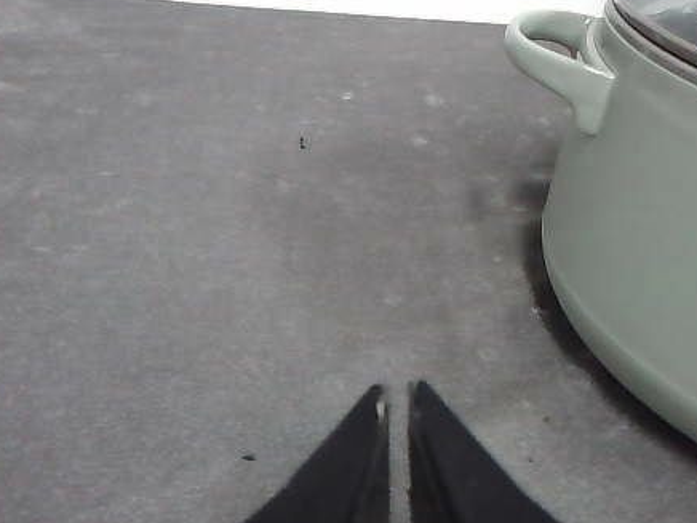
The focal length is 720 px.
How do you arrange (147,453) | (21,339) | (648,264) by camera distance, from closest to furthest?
1. (648,264)
2. (147,453)
3. (21,339)

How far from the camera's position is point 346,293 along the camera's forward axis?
0.343 metres

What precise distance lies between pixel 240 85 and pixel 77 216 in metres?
0.198

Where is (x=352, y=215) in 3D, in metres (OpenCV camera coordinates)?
(0.002, -0.026, 0.401)

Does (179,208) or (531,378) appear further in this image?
(179,208)

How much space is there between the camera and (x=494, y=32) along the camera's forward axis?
0.687m

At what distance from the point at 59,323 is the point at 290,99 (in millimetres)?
264

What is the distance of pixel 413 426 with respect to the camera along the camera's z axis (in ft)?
0.354

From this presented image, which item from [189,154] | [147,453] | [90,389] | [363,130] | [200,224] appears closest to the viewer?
[147,453]

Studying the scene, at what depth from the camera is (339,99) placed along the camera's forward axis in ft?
1.746

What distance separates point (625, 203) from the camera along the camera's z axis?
9.78 inches

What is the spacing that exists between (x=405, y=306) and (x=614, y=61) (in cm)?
14.4

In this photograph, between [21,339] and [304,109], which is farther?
[304,109]

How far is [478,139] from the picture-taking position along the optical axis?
19.19 inches

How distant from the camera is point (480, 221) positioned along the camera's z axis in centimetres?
40.1

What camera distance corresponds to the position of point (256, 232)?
1.256 ft

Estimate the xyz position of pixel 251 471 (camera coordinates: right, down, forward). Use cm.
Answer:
(-3.3, 7.2, 26.0)

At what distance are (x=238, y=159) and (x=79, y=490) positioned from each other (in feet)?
0.790

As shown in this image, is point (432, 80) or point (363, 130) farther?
point (432, 80)

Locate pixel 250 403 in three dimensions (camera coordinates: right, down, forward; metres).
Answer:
(-0.037, 0.054, 0.285)

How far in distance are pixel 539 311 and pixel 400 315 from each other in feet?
0.217

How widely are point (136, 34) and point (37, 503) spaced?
46.6cm

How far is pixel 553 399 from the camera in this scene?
11.45 inches
